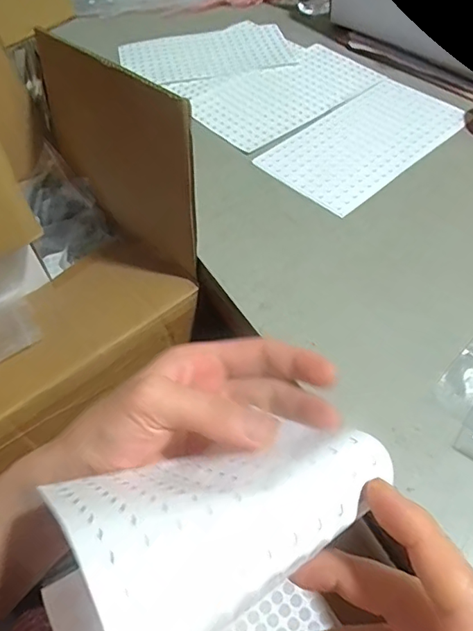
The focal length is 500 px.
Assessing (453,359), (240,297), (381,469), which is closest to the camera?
(381,469)

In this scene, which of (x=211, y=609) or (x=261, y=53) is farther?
(x=261, y=53)

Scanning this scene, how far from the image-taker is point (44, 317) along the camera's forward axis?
1.628 feet

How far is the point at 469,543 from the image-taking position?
0.987 feet

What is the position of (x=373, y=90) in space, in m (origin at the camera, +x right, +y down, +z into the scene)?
(0.166, -0.273, 0.603)

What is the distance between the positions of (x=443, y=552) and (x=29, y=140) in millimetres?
621

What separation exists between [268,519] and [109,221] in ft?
1.583

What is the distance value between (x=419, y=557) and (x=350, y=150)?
0.451 meters

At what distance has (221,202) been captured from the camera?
499 millimetres

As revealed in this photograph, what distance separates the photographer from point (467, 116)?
0.561 m

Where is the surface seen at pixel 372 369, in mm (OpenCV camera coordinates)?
(104, 41, 379)

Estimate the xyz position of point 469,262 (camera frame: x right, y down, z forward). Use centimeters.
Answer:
(20.3, -4.6, 43.4)

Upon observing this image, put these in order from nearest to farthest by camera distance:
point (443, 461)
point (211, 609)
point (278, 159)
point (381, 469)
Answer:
point (211, 609) → point (381, 469) → point (443, 461) → point (278, 159)

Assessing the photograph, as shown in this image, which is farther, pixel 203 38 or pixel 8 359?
pixel 203 38

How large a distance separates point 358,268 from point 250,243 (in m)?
0.102

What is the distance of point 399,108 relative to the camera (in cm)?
57.9

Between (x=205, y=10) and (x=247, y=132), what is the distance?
317 millimetres

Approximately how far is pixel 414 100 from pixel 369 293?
0.994 feet

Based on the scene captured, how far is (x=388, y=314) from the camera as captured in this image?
0.409 m

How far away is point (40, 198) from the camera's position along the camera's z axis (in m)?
0.634

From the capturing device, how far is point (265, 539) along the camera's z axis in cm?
17.3

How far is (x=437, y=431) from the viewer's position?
1.117 feet

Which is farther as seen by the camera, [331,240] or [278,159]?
[278,159]
